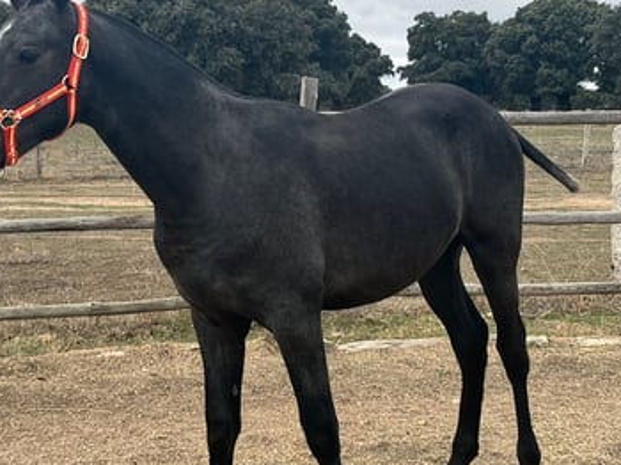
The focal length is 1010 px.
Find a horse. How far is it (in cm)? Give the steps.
Pixel: (274, 222)
Endpoints: (2, 31), (540, 451)
Size in the image = sqrt((540 - 2)^2 + (451 - 31)^2) = 683 px
Real size: about 186.9 cm
Distance from the camera = focal length * real size / size in the image = 1010 * 186.9 / 683 = 276.4 cm
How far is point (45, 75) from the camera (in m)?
2.50
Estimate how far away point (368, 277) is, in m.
2.93
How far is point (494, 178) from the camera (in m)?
3.35
